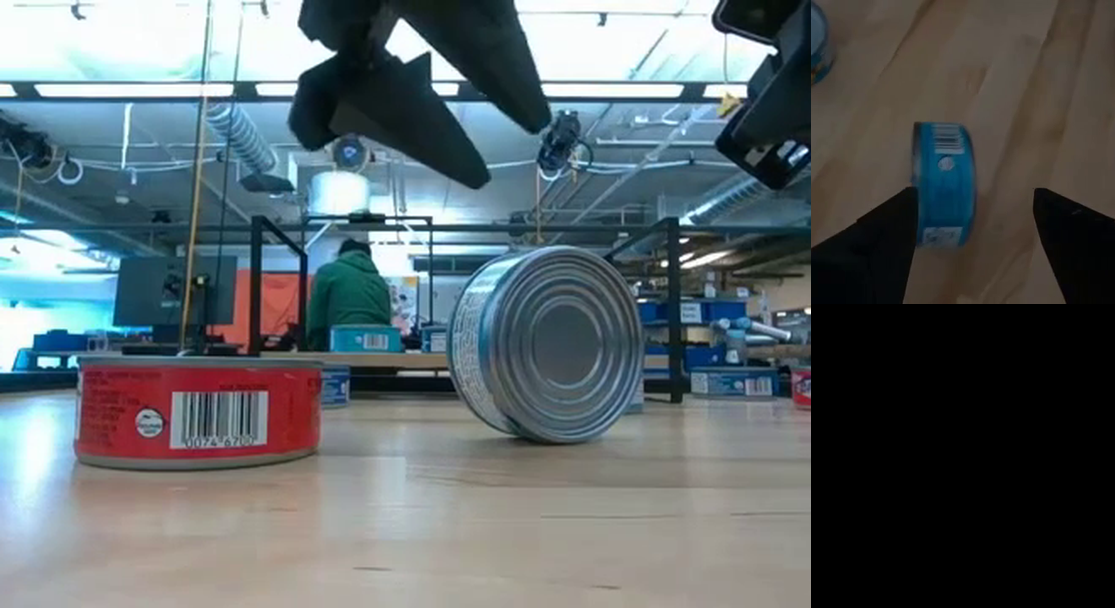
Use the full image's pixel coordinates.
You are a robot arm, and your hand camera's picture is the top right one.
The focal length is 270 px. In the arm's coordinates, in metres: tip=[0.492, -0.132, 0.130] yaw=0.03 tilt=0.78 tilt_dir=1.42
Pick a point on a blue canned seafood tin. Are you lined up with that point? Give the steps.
Blue canned seafood tin: at (944, 181)
Spot straight below the gripper: (958, 223)
Error right in the picture: about -0.009 m
Error up in the picture: about 0.019 m
Picture right, in the arm's axes = (cos(yaw), sin(yaw)) = (cos(0.03), sin(0.03)) = (1.000, 0.030)
Picture up, in the arm's axes = (-sin(yaw), cos(yaw)) = (-0.030, 1.000)
Move = error right * picture right + error up * picture up = -0.009 * (1.000, 0.030) + 0.019 * (-0.030, 1.000) = (-0.010, 0.019) m
Target = tip + move = (0.492, -0.132) + (-0.010, 0.019) = (0.482, -0.113) m
Distance to move = sqrt((-0.010)^2 + 0.019^2) = 0.021 m
Lined up (within 0.02 m)? 0.021 >= 0.02, so no
